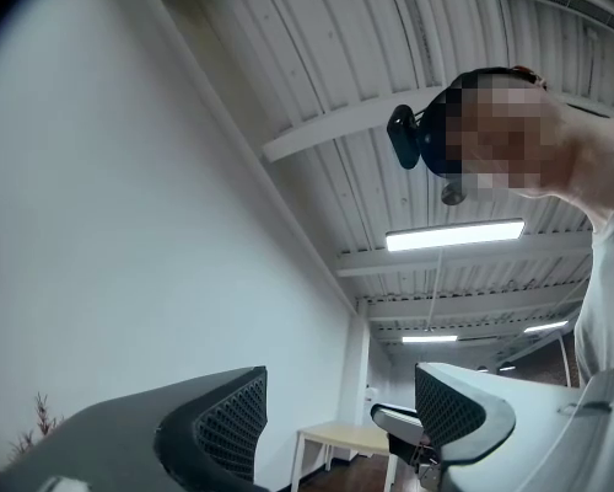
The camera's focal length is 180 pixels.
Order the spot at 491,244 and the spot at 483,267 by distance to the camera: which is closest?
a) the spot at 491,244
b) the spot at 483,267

a) the spot at 491,244

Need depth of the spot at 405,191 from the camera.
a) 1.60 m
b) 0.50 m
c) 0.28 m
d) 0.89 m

a) 1.60 m

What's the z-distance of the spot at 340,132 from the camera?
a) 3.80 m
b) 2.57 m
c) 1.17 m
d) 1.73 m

c) 1.17 m

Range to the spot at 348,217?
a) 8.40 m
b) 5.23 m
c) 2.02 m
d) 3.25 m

c) 2.02 m

